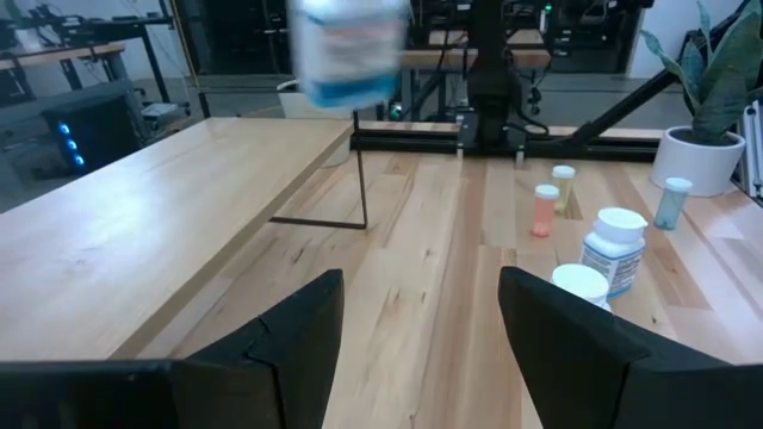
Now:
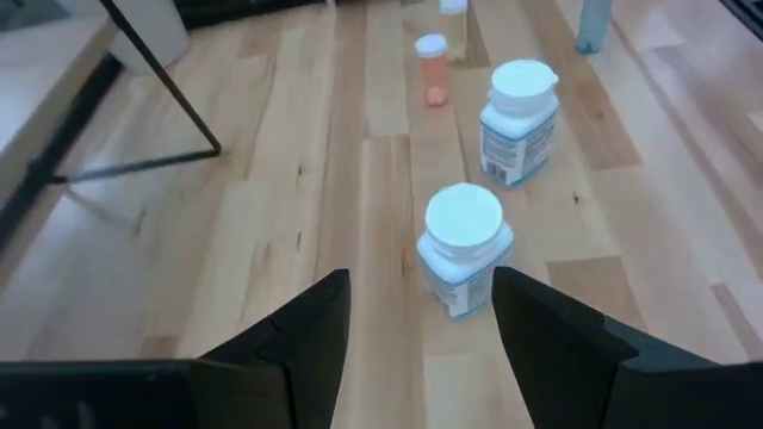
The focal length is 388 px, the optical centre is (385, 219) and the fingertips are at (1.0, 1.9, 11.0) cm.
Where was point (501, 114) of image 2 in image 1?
[601, 238]
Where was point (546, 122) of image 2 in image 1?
[635, 253]
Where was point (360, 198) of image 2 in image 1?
[474, 282]
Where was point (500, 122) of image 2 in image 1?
[600, 243]
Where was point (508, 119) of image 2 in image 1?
[607, 242]
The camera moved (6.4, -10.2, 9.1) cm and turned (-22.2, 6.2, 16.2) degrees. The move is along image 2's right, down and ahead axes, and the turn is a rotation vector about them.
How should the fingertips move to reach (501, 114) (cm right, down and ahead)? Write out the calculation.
Match in image 1: (601, 238)
Lens distortion: small
Corrected for the turn = (601, 238) rotated by (22.2, -6.2, -16.2) degrees = (540, 28)
Disparity in y = 28 - 114 = -86 px
Pixels from centre = 28 - 219 = -191 px
Depth = (focal length * move down - pixels from centre * move ahead) / disparity = (388 * (-10.2) - (-191) * 9.1) / (-86) = (-3957.6 - (-1738.1)) / (-86) = -2219.5 / (-86) = 25.8 cm
Right of the camera = (x - centre x) * depth / focal length = (501 - 385) * 25.8 / 388 = 7.7 cm
Down from the camera = (y - centre y) * depth / focal length = (114 - 219) * 25.8 / 388 = -7.0 cm
Offset = (right, down, depth) - fingertips = (7.7, -7.0, 25.8) - (1.0, 1.9, 11.0) = (6.7, -8.9, 14.8) cm
Would the fingertips close on that exact spot? no
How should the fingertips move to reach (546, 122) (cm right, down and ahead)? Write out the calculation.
Match in image 1: (635, 253)
Lens distortion: small
Corrected for the turn = (635, 253) rotated by (22.2, -6.2, -16.2) degrees = (574, 35)
Disparity in y = 35 - 122 = -87 px
Pixels from centre = 35 - 219 = -184 px
Depth = (focal length * move down - pixels from centre * move ahead) / disparity = (388 * (-10.2) - (-184) * 9.1) / (-87) = (-3957.6 - (-1674.4)) / (-87) = -2283.2 / (-87) = 26.2 cm
Right of the camera = (x - centre x) * depth / focal length = (546 - 385) * 26.2 / 388 = 10.9 cm
Down from the camera = (y - centre y) * depth / focal length = (122 - 219) * 26.2 / 388 = -6.5 cm
Offset = (right, down, depth) - fingertips = (10.9, -6.5, 26.2) - (1.0, 1.9, 11.0) = (9.9, -8.4, 15.2) cm
Would the fingertips close on that exact spot? no
